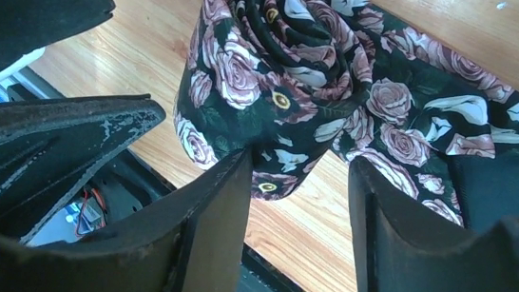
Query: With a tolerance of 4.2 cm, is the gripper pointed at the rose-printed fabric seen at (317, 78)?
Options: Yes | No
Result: Yes
